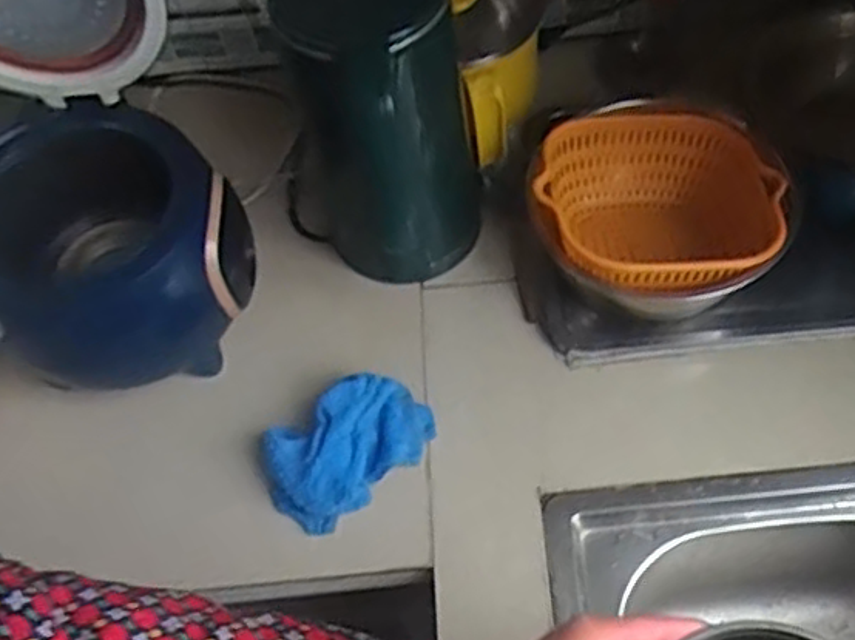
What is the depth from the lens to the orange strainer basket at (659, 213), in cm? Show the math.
Opposite edges: (530, 191), (788, 191)
Physical size across the line of sight ≈ 22.3 cm
Size in the image = 788 − 530 = 258 px
Focal length ≈ 880 px
Distance from the camera = focal length × physical size / size in the image = 880 × 22.3 / 258 = 76.1 cm
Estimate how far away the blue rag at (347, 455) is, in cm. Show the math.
Opposite edges: (271, 502), (412, 393)
Physical size across the line of sight ≈ 14.2 cm
Size in the image = √((412 − 271)² + (502 − 393)²) = 178 px
Distance from the camera = focal length × physical size / size in the image = 880 × 14.2 / 178 = 70.2 cm
